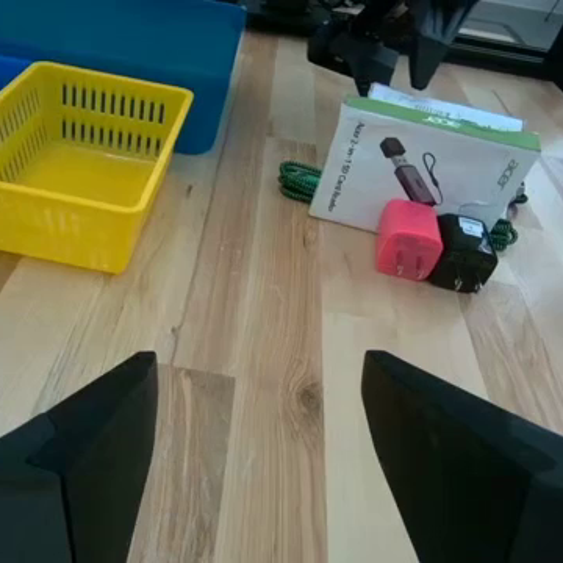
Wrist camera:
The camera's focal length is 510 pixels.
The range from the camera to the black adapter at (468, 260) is 29.7 cm.
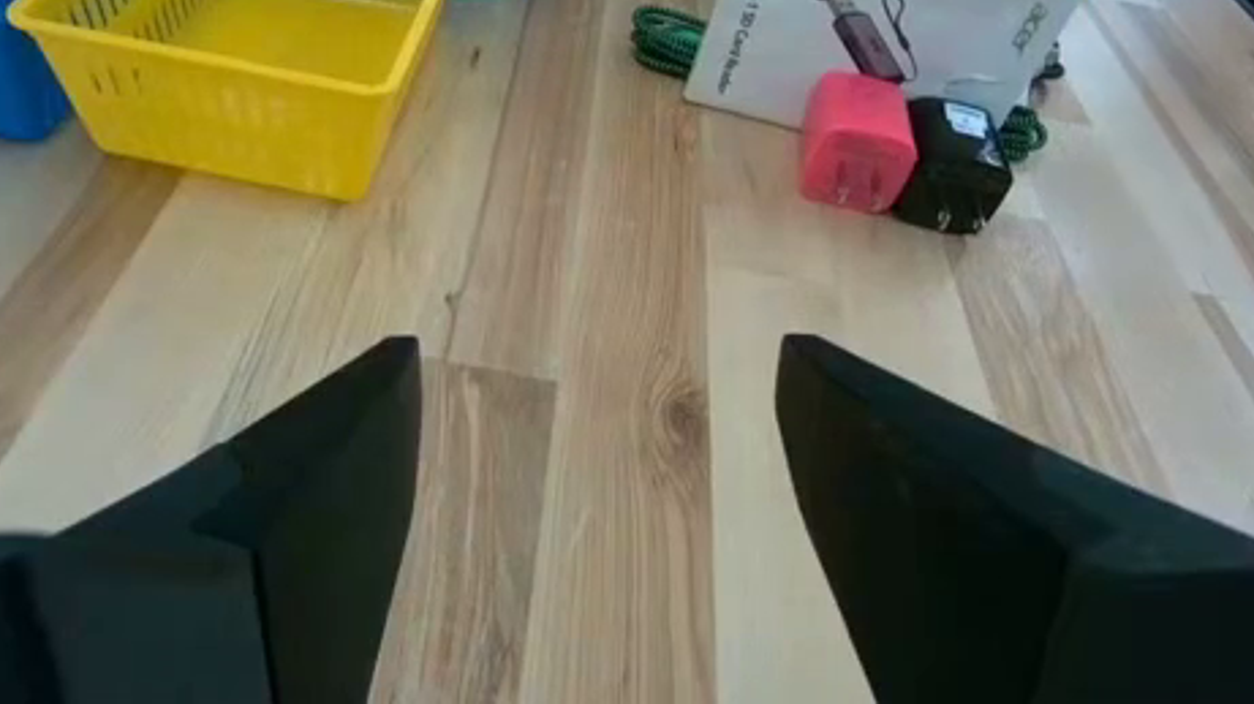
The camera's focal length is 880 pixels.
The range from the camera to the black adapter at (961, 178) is 29.6 cm.
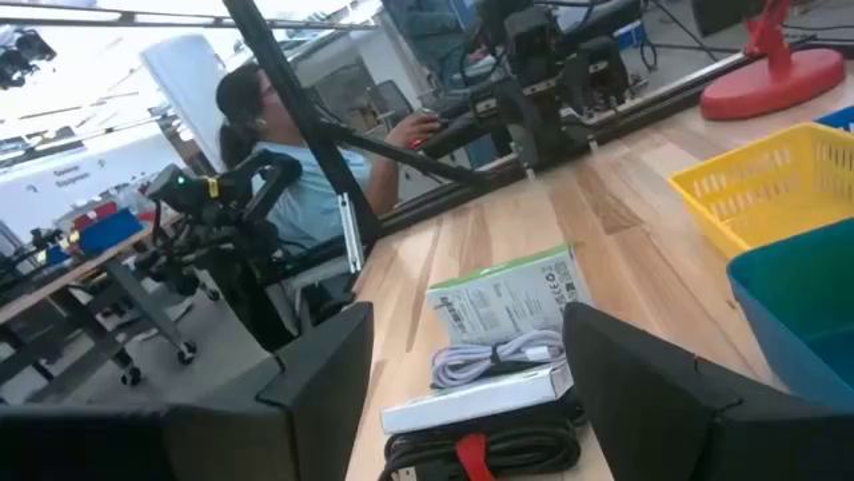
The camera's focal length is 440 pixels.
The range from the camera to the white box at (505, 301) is 33.0 cm.
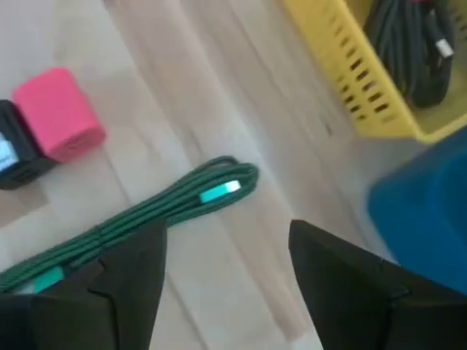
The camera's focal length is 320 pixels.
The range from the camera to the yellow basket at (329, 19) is 18.3 cm.
